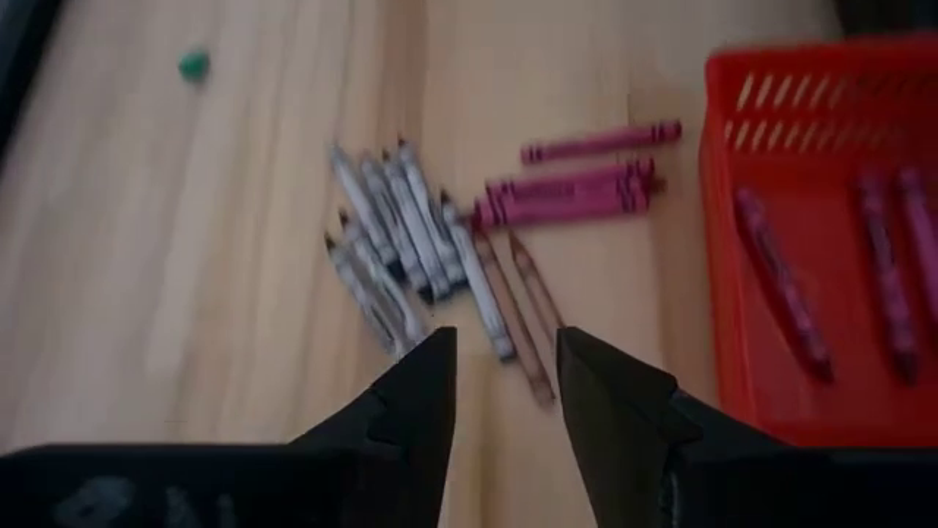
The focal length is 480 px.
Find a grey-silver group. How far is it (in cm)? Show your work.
Pixel: (405, 247)
Endpoints: (344, 281), (469, 233)
Size in the image = sqrt((469 - 344)^2 + (281 - 233)^2) = 134 px
True size: about 6.5 cm
Depth = focal length * true size / size in the image = 480 * 6.5 / 134 = 23.3 cm
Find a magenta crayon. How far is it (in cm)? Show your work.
Pixel: (623, 138)
Endpoints: (520, 156), (681, 128)
Size in the image = sqrt((681 - 520)^2 + (156 - 128)^2) = 163 px
True size: about 8.0 cm
Depth = focal length * true size / size in the image = 480 * 8.0 / 163 = 23.6 cm
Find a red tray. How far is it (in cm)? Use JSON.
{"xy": [822, 110], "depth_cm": 20.0}
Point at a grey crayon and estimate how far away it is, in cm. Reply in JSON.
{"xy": [496, 329], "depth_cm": 21.1}
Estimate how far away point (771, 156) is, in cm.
22.2
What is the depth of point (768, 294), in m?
0.202
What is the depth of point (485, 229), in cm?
23.2
